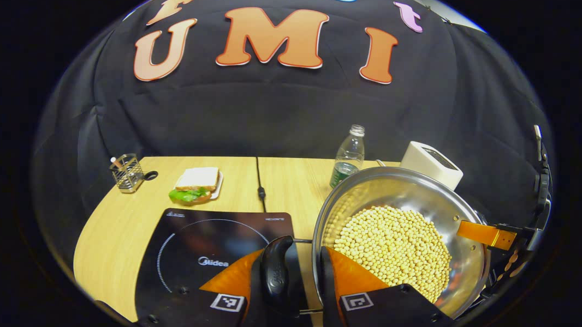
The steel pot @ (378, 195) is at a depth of 21.0 cm.
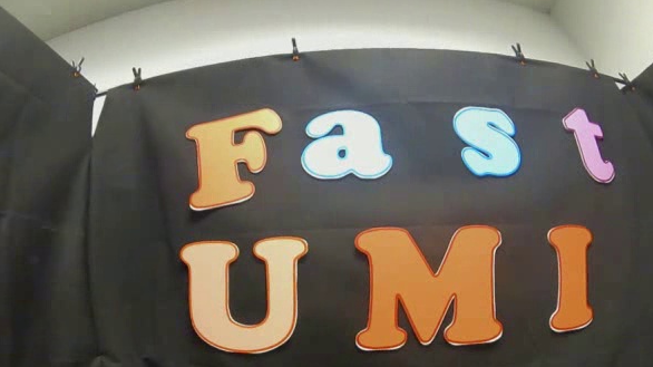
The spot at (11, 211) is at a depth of 56.6 cm.
